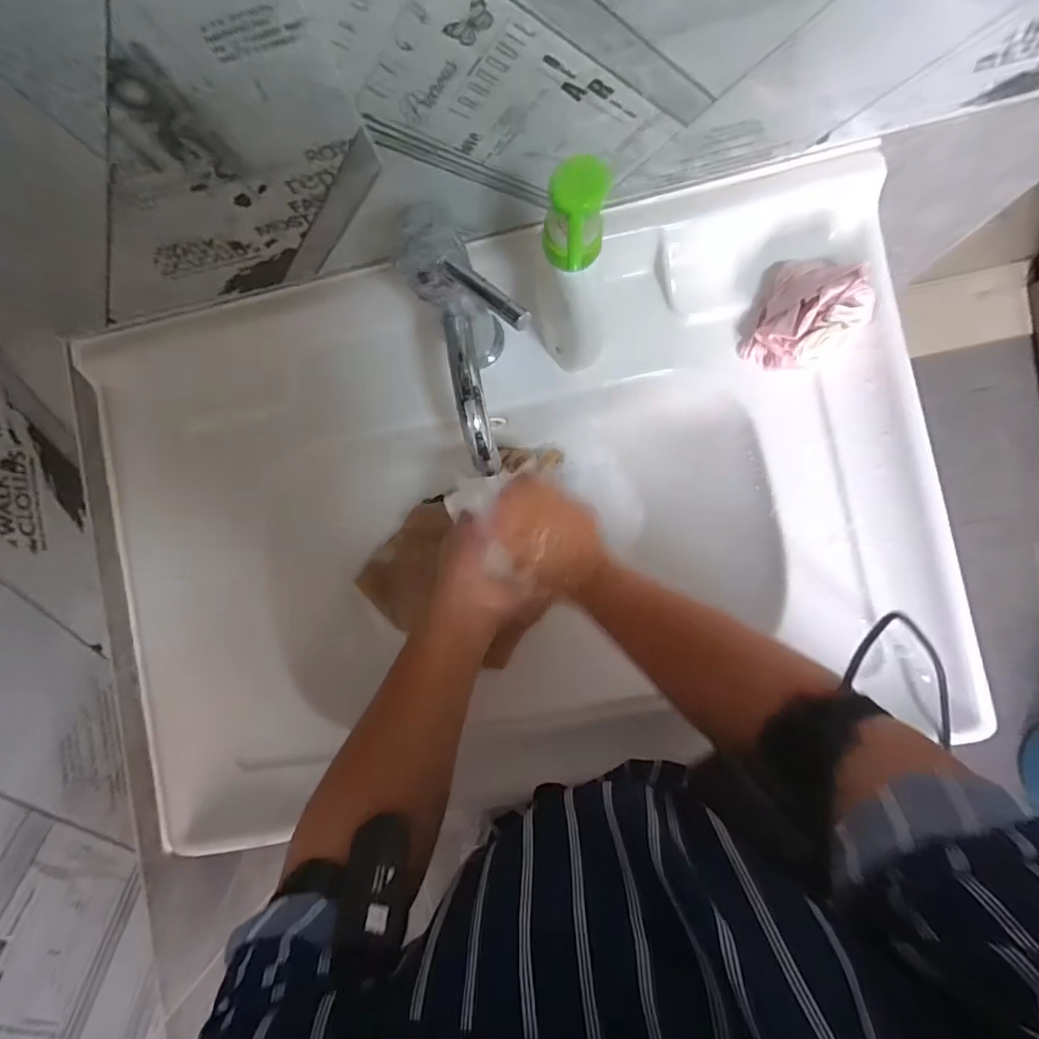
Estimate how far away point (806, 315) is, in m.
0.399
